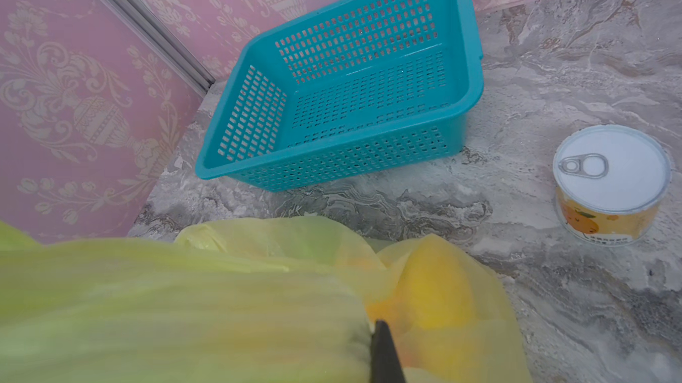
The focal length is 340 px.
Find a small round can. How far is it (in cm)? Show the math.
Position in the image: (611, 164)
Edges: (612, 125), (612, 245)
Size in pixels = 245 − 125 = 120 px
Physical size ≈ 9.1 cm
Distance = focal length × physical size / size in pixels = 340 × 9.1 / 120 = 25.8 cm
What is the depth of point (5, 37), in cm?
52.9
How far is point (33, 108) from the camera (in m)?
0.552
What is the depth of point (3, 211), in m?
0.513
